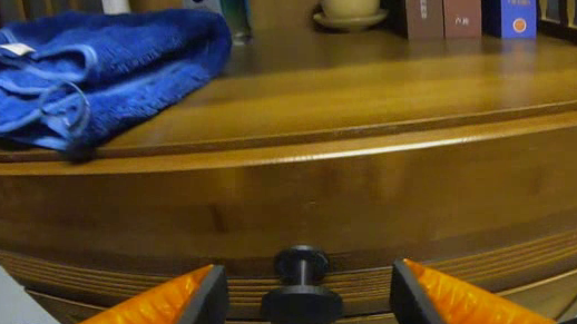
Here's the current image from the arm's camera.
distant one of the saucer near (350, 22), the folded blue towel near (91, 77): the saucer
the spot at (518, 149) depth: 13.6 centimeters
lens-to-spot at (107, 320) distance: 9.8 centimeters
Euclidean distance the folded blue towel near (91, 77) to the saucer near (350, 22): 27.7 centimeters
the spot at (368, 62) depth estimate: 24.7 centimeters
the spot at (169, 143) camera range: 16.4 centimeters
Distance (the spot at (518, 149), the spot at (169, 143)): 15.8 centimeters
viewer distance to the spot at (571, 35): 24.2 centimeters
